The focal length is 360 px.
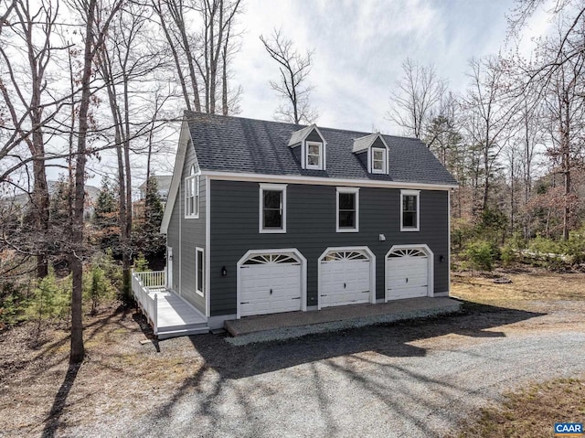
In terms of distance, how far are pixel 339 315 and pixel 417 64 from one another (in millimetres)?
23699

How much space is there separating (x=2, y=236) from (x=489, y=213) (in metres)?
27.9

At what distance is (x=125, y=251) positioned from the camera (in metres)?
13.2

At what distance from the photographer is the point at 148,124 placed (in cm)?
696

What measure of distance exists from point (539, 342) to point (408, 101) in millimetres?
23847

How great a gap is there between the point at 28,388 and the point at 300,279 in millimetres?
7940

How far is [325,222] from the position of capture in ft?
43.0

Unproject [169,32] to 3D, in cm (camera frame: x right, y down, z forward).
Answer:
(-729, -1106, 2120)

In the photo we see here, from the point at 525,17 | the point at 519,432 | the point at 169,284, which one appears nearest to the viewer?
the point at 519,432

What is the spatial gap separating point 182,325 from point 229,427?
577cm

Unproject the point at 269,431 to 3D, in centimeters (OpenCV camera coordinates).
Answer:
(-37, 333, 562)

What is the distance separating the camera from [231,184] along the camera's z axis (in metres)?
11.6

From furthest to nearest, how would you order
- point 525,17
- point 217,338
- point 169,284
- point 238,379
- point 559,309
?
1. point 169,284
2. point 559,309
3. point 217,338
4. point 238,379
5. point 525,17

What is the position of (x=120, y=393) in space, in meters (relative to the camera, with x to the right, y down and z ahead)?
(-3.45, 3.49, 7.15)

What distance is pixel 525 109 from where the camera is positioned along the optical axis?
22.1 ft

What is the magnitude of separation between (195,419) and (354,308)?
8124 millimetres

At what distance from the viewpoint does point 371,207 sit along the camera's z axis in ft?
45.8

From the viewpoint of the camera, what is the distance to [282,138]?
1405 cm

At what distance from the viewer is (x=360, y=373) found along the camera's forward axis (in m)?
7.66

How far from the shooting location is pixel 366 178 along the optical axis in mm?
13719

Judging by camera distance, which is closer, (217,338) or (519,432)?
(519,432)

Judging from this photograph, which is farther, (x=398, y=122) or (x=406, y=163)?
(x=398, y=122)

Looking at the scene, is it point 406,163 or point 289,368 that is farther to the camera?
point 406,163
